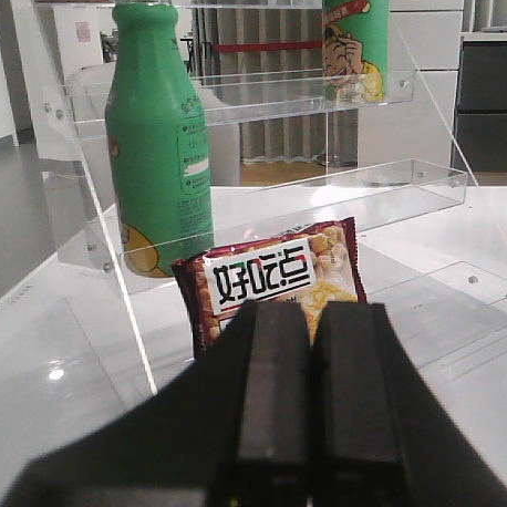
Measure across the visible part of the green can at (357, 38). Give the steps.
Real size ≈ 6.1 cm
Endpoints: (323, 38), (386, 38)
Size in pixels = 386 − 323 = 63 px
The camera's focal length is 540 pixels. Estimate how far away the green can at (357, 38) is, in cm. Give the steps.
Depth = focal length × real size / size in pixels = 540 × 6.1 / 63 = 52.3 cm
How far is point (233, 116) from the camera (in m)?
0.46
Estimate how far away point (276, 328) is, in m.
0.10
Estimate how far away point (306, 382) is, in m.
0.09
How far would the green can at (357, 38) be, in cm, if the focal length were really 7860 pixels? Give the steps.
Depth = focal length × real size / size in pixels = 7860 × 6.1 / 63 = 761.0 cm
